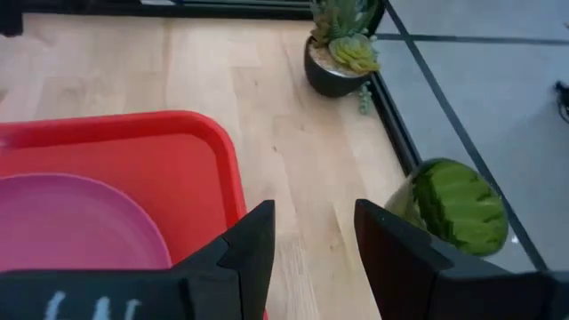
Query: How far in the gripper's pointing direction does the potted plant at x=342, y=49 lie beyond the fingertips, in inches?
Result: ~12.0in.
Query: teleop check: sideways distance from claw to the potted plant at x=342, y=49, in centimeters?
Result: Right: 6.3cm.
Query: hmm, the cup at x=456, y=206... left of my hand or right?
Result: Right.
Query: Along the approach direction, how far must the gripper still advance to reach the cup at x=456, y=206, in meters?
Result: ~0.141m.
